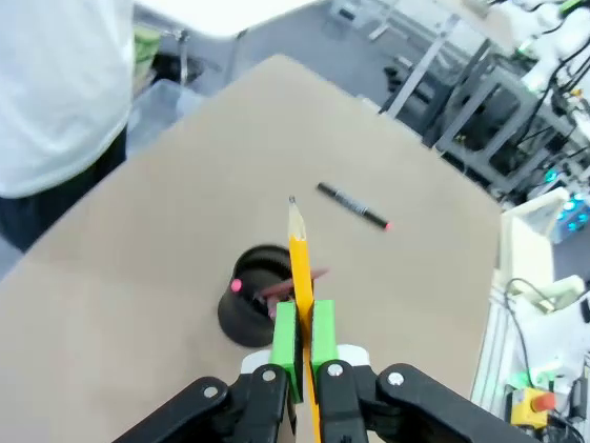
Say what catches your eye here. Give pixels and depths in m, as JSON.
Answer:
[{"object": "pencil", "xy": [299, 259], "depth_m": 0.145}, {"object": "holder", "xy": [249, 306], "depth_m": 0.364}]

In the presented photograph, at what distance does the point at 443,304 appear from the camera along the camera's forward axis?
56.1 centimetres

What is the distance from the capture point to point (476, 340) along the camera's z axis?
54.4cm

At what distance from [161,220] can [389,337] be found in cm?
34.4

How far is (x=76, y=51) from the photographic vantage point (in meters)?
0.431

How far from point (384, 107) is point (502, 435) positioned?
2.750 metres

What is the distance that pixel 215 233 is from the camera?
498 millimetres

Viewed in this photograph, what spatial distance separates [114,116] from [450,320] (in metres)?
0.662

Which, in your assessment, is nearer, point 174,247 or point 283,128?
point 174,247

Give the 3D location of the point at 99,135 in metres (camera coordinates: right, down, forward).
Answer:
(-0.341, -0.150, 0.594)

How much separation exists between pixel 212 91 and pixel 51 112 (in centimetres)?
170.8

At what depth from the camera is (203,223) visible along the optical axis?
0.499 meters

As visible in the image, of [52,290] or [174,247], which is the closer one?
[52,290]

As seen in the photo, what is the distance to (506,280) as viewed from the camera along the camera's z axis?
0.992 meters

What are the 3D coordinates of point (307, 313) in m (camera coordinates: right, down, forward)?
(0.005, 0.036, 0.146)

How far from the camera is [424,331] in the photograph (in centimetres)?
52.1

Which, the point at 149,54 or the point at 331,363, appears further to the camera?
the point at 149,54

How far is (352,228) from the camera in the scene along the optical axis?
1.907ft
